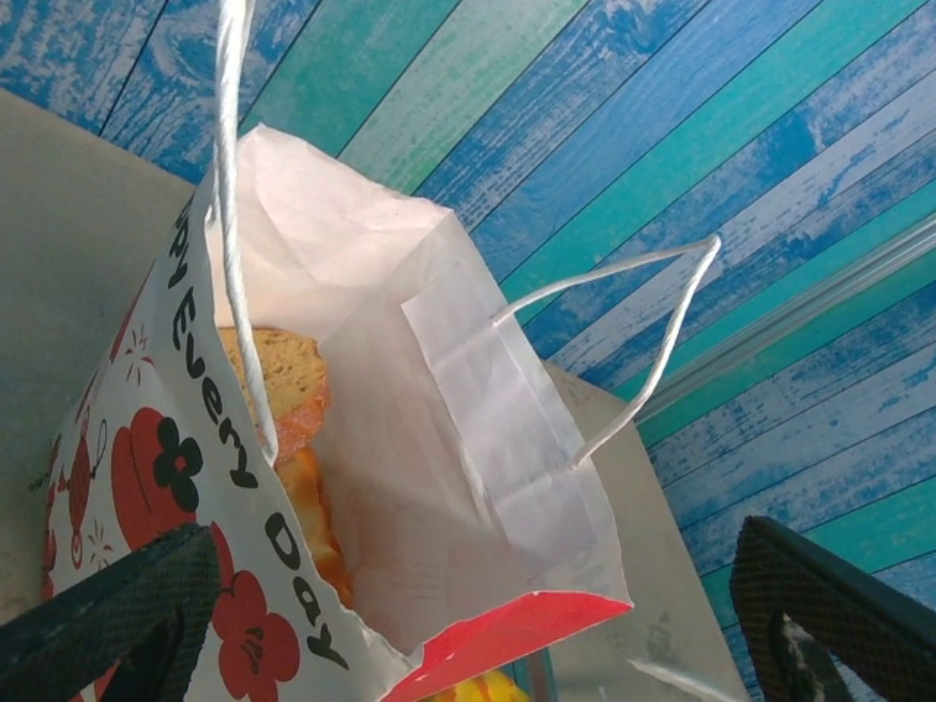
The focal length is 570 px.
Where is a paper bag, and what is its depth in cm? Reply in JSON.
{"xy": [478, 541], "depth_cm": 27.4}
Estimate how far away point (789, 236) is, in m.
0.84
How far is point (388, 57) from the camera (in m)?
0.54
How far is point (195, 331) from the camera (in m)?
0.16
